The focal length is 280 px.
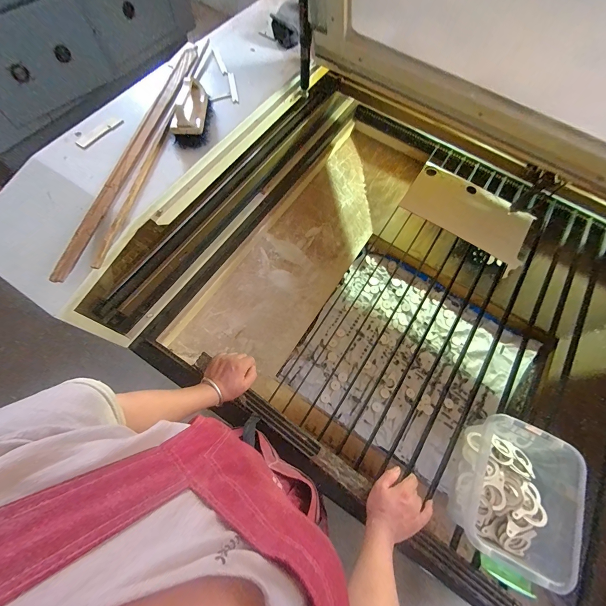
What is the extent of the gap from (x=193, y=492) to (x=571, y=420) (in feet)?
3.082

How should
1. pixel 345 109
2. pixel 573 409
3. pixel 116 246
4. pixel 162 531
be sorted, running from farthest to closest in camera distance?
pixel 345 109
pixel 573 409
pixel 116 246
pixel 162 531

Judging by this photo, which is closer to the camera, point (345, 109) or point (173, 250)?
point (173, 250)

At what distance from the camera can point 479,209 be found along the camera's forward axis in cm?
89.8

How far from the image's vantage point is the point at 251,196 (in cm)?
80.2

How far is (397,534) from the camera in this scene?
1.688ft

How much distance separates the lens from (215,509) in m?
0.244

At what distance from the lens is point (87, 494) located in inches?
7.71

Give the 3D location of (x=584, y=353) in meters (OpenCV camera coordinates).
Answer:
(0.925, 0.167, 0.937)

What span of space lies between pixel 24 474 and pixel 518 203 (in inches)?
43.49

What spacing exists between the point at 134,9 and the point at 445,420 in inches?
86.66

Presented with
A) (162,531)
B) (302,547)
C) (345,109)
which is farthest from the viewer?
(345,109)

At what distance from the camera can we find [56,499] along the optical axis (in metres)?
0.183

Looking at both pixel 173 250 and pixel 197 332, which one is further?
pixel 197 332

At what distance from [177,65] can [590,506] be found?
129.2 centimetres

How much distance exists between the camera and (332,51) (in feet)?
2.067

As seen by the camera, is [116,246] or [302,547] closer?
[302,547]

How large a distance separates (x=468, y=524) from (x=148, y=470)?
1.797 ft

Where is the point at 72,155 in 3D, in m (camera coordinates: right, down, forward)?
(-0.409, -0.262, 0.505)

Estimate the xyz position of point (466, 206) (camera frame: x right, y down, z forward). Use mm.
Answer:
(525, -310, 914)

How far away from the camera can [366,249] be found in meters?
1.125

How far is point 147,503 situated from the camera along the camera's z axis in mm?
216

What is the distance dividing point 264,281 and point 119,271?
1.249ft
